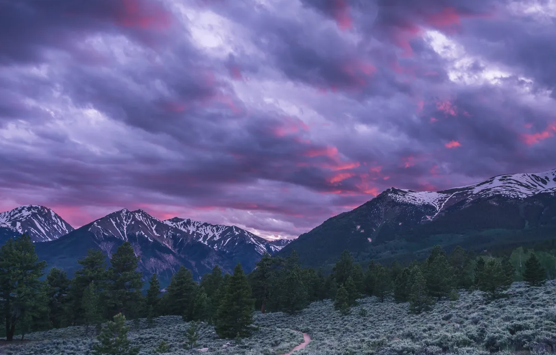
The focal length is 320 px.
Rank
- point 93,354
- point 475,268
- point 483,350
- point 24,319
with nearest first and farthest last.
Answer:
point 483,350 → point 93,354 → point 24,319 → point 475,268

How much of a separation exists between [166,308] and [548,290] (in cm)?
6498

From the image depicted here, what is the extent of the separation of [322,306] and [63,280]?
49732 mm

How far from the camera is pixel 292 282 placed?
58093mm

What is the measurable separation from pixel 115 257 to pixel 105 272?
2.85 meters

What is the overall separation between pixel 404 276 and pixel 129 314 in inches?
2192

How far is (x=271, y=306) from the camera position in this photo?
70.3 metres

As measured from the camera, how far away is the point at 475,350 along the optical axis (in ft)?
47.5

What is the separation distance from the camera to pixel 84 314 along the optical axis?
48.7 m

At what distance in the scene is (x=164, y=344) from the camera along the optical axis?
3274cm

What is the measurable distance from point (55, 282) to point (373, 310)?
5539cm

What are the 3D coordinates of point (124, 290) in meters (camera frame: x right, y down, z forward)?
(-24.67, 18.20, 51.07)

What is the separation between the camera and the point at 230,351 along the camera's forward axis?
26880 mm

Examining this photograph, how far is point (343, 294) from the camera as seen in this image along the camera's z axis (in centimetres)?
5457

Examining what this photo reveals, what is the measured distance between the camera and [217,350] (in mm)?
29233

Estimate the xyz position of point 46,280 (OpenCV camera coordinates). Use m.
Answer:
(-39.53, 17.62, 54.05)

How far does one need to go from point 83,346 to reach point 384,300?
56203mm

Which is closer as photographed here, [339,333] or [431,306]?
[339,333]

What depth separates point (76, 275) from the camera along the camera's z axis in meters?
54.3

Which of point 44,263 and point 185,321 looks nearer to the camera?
point 44,263

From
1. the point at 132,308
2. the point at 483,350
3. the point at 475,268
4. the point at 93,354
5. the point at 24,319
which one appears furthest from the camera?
the point at 475,268

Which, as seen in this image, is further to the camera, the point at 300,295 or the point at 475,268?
the point at 475,268

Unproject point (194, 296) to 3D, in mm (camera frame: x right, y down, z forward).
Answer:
(-15886, 22448, 60324)
